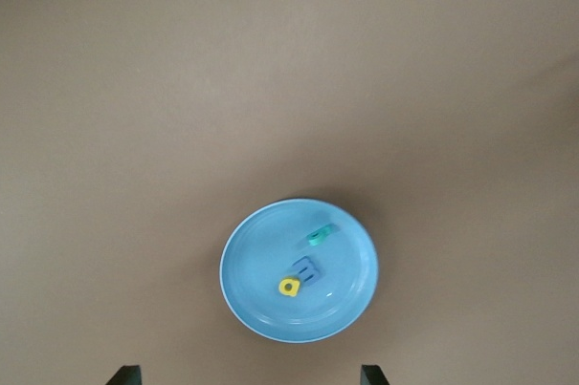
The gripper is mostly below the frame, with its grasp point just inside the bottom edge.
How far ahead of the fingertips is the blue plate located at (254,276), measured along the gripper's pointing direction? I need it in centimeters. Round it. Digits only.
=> 32
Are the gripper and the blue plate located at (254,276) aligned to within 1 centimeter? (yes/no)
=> no
